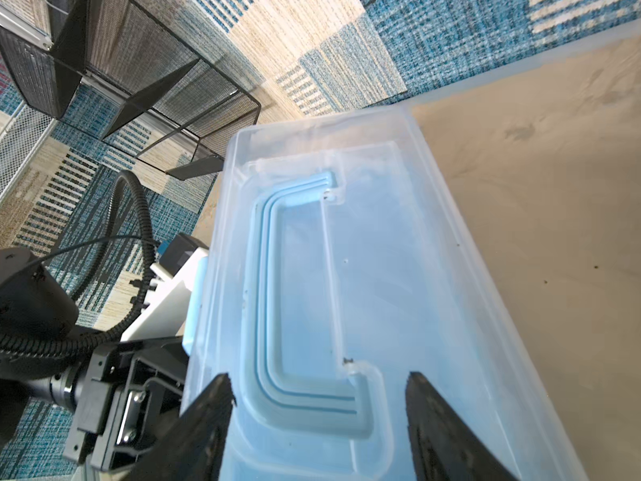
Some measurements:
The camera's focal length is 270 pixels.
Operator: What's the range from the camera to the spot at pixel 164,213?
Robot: It's 77.0 cm away.
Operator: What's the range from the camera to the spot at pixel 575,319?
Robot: It's 17.4 cm away.
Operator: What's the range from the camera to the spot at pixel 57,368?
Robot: It's 19.9 cm away.
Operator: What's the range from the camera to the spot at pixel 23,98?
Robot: It's 46.9 cm away.
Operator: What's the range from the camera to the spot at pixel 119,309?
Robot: It's 71.0 cm away.
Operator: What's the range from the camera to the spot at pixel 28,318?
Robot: It's 18.3 cm away.
